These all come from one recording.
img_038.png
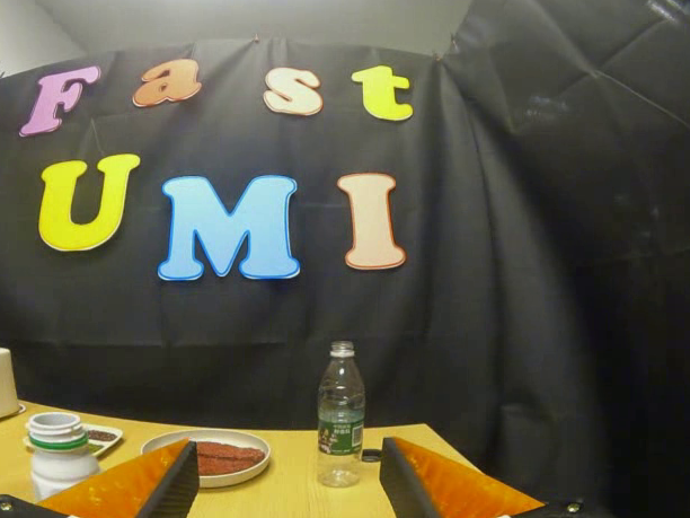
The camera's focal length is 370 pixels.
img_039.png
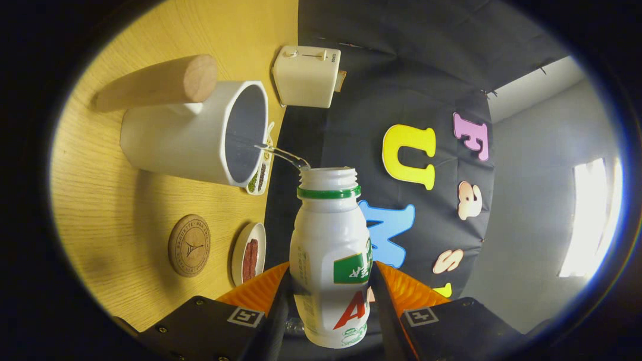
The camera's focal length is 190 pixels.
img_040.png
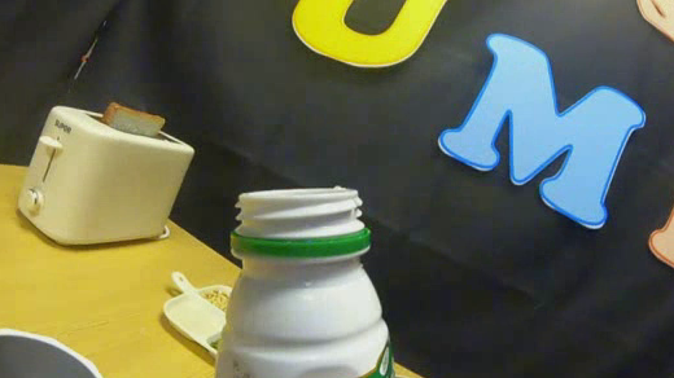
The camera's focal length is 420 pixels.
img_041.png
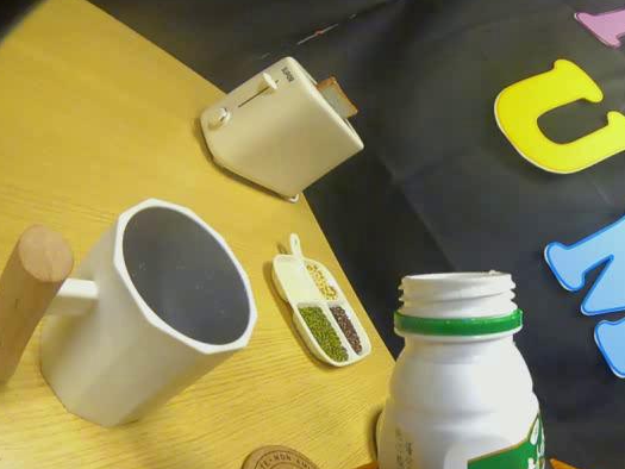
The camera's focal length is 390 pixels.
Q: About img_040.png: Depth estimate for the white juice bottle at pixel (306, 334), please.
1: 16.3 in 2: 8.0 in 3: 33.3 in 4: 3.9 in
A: 4: 3.9 in
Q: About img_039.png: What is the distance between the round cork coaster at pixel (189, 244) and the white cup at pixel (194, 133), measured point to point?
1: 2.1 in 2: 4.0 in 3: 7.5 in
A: 3: 7.5 in
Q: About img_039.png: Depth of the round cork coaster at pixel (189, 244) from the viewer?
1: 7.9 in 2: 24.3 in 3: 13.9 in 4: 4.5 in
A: 1: 7.9 in
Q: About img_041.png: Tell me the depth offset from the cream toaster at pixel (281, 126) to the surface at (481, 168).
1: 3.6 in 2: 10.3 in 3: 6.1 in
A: 3: 6.1 in
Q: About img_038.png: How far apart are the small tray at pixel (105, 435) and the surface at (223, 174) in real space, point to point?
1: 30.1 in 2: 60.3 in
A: 1: 30.1 in
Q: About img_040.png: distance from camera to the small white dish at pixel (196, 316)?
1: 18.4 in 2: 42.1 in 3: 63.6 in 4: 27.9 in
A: 1: 18.4 in
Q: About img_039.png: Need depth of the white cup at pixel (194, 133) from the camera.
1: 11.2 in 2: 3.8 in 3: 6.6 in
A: 2: 3.8 in
